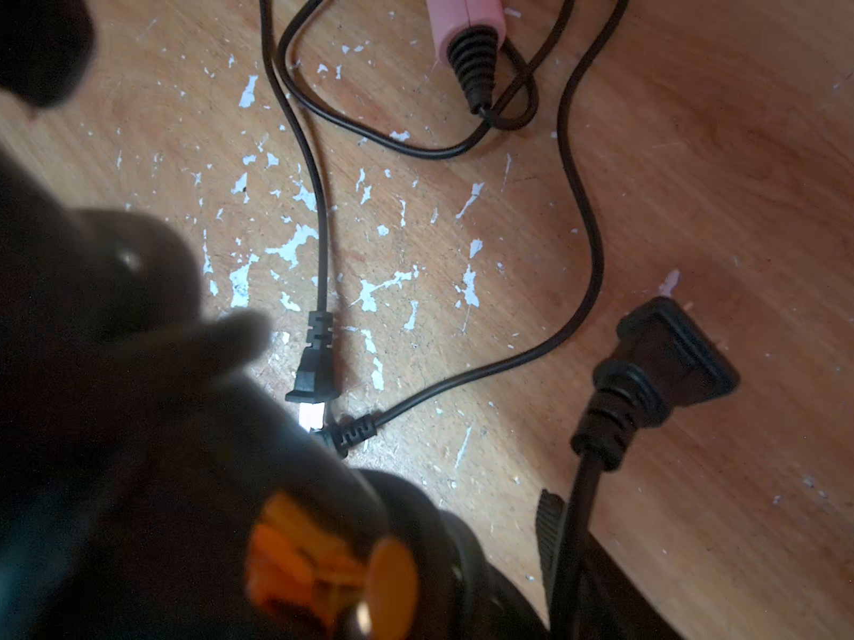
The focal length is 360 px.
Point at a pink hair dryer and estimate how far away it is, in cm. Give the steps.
Position in the image: (468, 23)
Opposite edges: (439, 59), (498, 49)
Span in the image = √((498 − 439)² + (59 − 49)²) = 60 px
Actual span ≈ 2.8 cm
Distance = focal length × actual span / span in the image = 360 × 2.8 / 60 = 16.8 cm
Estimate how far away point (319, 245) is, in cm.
19.5
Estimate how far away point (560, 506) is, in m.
0.09
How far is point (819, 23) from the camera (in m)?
0.16
